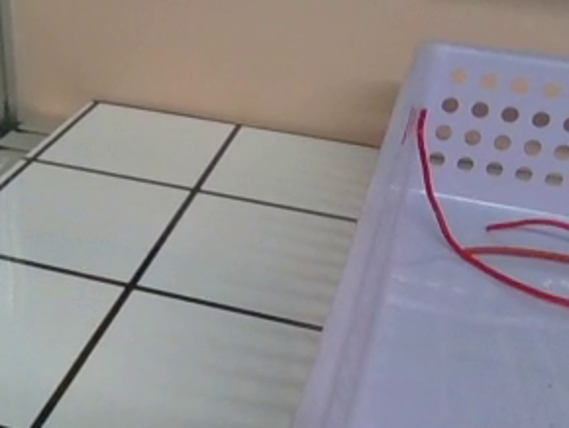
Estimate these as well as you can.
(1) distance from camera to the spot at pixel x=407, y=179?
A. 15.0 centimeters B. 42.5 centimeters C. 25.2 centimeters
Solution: B
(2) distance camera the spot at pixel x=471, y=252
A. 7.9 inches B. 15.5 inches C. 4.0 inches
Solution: B
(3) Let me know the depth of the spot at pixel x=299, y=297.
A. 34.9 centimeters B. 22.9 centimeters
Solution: A
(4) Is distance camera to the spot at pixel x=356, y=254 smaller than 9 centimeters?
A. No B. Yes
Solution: A
